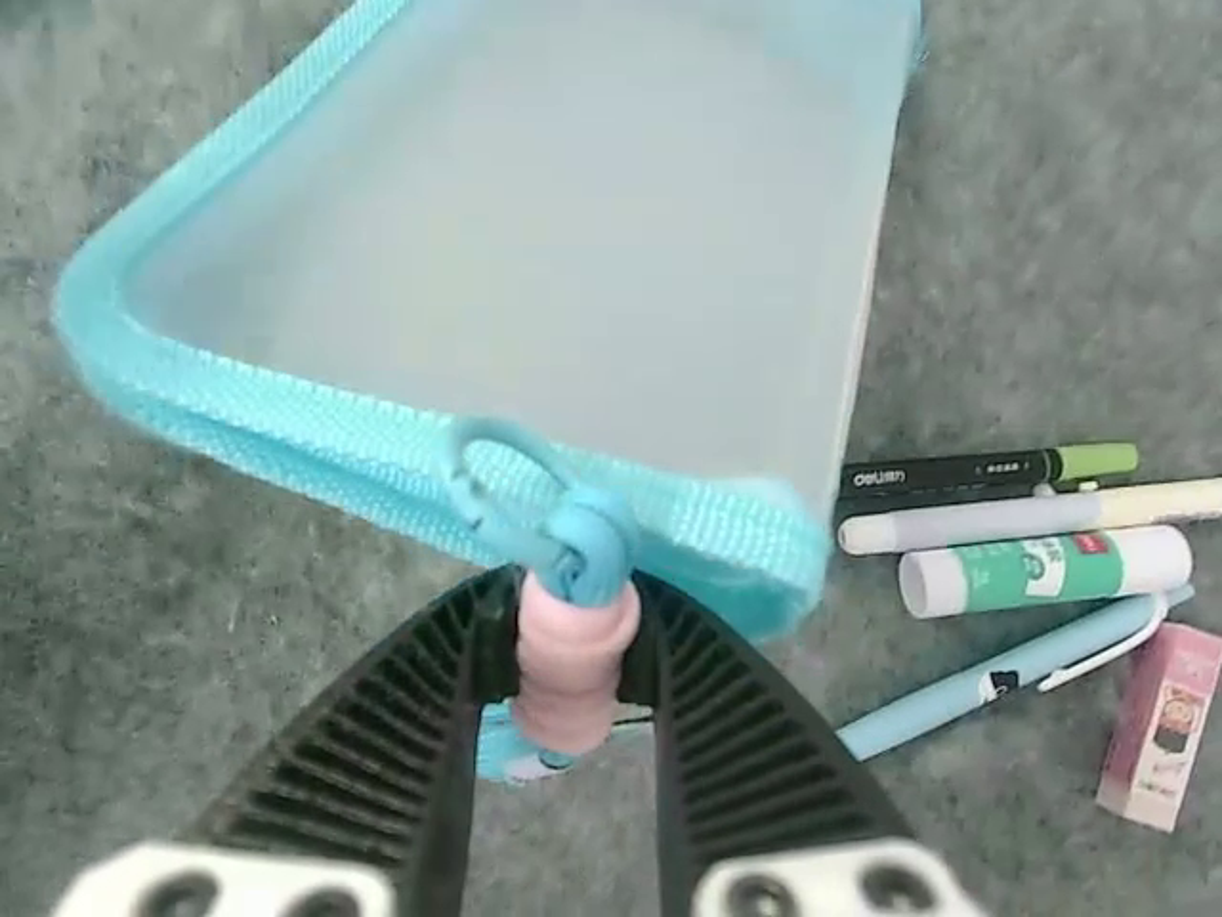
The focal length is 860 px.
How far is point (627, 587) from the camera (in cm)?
12.3
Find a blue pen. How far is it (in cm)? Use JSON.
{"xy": [1003, 669], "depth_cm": 26.2}
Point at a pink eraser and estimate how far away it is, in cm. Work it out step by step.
Pixel: (1161, 723)
Opposite edges: (1131, 820), (1189, 628)
Size in pixels = sqrt((1189 - 1131)^2 + (820 - 628)^2) = 201 px
True size ≈ 6.0 cm
Distance = focal length * true size / size in pixels = 860 * 6.0 / 201 = 25.7 cm
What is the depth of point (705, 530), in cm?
13.2
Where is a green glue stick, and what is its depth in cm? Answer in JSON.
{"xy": [1039, 570], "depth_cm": 25.6}
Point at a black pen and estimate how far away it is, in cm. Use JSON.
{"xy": [982, 469], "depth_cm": 26.4}
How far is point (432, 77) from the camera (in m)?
0.234
